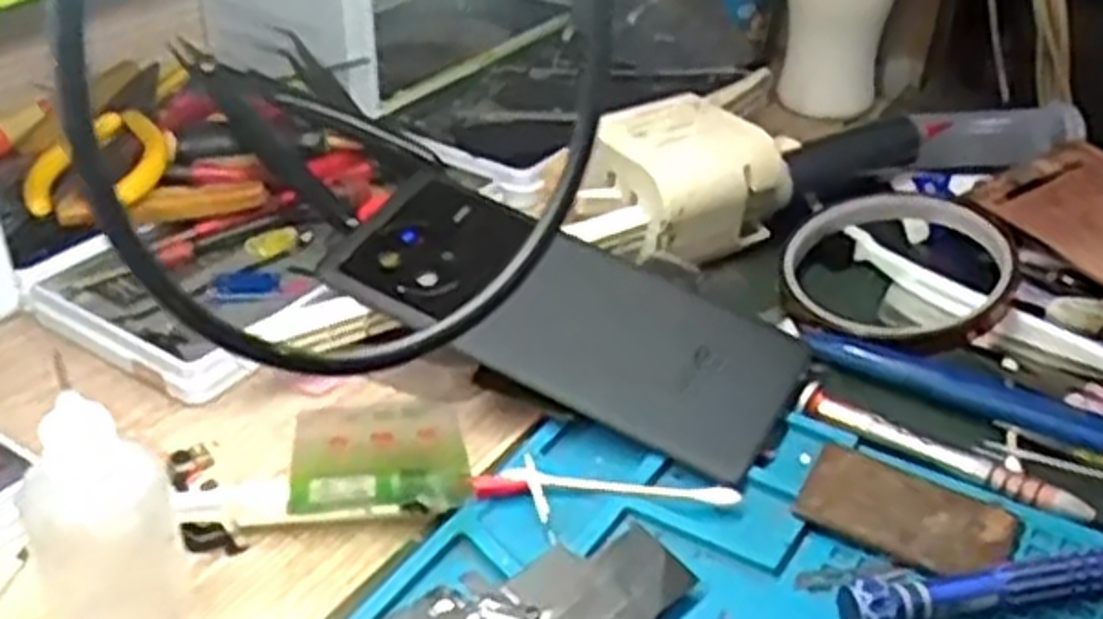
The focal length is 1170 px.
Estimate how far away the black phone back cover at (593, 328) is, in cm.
40.9
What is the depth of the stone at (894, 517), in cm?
34.9
